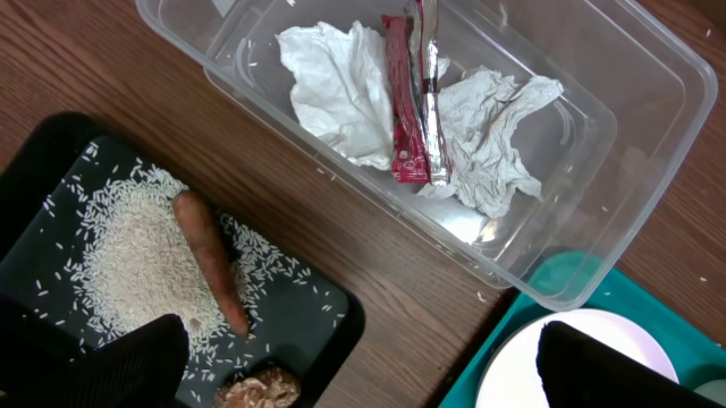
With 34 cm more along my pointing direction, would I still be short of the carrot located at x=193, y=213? no
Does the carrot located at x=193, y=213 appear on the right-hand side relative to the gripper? no
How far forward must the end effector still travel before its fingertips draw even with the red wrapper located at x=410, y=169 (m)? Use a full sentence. For the fingertips to be even with the red wrapper located at x=410, y=169, the arm must advance 0.182 m.
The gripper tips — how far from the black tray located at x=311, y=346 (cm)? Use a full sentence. Distance from the claw tips to the black tray located at x=311, y=346 is estimated at 23.3 cm.
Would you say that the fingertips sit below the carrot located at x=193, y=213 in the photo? Yes.
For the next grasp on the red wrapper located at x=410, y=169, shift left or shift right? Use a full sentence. To reach the red wrapper located at x=410, y=169, the hand has to go right.
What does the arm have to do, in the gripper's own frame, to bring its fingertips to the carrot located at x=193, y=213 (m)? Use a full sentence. It's 0.127 m to the left, 0.053 m down and 0.170 m forward in the gripper's frame.
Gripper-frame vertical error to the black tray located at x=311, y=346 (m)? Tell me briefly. You'd move 0.169 m down.
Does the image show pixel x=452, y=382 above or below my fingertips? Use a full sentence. Pixel x=452, y=382 appears below the fingertips in the image.
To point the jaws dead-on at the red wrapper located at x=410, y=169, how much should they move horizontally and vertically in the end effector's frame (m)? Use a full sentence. It's 0.033 m to the right and 0.022 m down in the gripper's frame.
